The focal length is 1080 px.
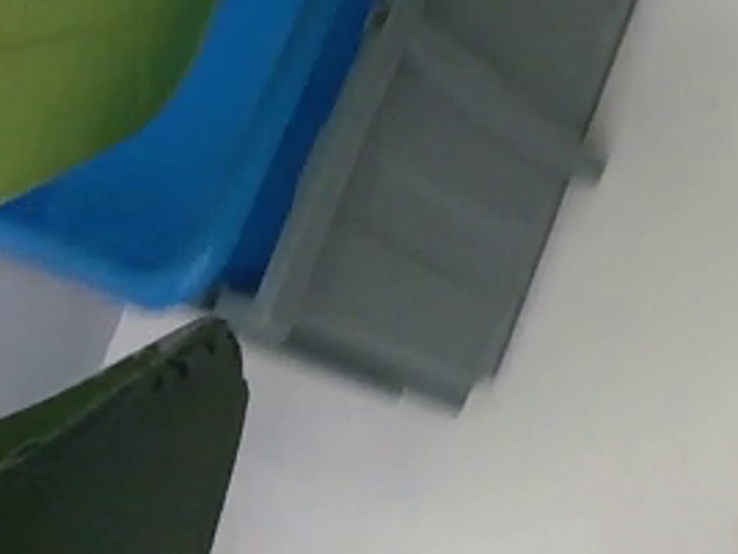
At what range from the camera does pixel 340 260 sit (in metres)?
0.478

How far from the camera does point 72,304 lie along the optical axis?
0.931m

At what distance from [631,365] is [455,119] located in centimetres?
14.7

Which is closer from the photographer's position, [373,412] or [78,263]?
[78,263]

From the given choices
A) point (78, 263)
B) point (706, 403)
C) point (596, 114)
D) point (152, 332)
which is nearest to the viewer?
point (706, 403)

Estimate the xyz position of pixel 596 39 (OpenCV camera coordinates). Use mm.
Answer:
(124, -129, 570)

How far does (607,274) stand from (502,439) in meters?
0.102

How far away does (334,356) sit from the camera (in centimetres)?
50.2

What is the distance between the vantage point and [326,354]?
496 mm

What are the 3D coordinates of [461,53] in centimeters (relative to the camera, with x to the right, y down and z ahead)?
(4.3, -10.4, 49.7)

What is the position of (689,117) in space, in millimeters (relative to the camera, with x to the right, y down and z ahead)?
(169, -84, 545)

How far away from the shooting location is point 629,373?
0.516m

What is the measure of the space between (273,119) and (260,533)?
0.298 m

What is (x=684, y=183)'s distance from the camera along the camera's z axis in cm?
53.2

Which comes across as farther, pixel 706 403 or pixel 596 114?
pixel 596 114

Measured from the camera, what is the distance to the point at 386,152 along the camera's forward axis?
0.485m

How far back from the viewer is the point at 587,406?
0.527 metres

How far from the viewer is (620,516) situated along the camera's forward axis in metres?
0.492

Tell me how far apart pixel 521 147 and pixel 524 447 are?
0.153m

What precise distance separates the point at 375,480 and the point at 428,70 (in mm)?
244

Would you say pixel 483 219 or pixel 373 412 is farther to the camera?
pixel 373 412

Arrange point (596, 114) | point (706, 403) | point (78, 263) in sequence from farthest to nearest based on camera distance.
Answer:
1. point (596, 114)
2. point (78, 263)
3. point (706, 403)

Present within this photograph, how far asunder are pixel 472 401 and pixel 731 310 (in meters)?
0.157
